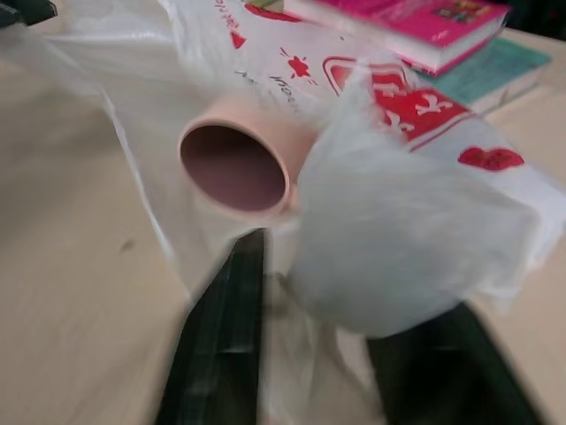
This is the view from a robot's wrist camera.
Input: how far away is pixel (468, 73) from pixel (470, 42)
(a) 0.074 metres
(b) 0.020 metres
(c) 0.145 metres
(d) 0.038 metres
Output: (d) 0.038 metres
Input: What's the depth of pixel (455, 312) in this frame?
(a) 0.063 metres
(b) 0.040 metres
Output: (a) 0.063 metres
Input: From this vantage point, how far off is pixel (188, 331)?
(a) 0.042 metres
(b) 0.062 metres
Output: (b) 0.062 metres
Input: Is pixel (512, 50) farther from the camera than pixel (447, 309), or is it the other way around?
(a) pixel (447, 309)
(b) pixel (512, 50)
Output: (b) pixel (512, 50)
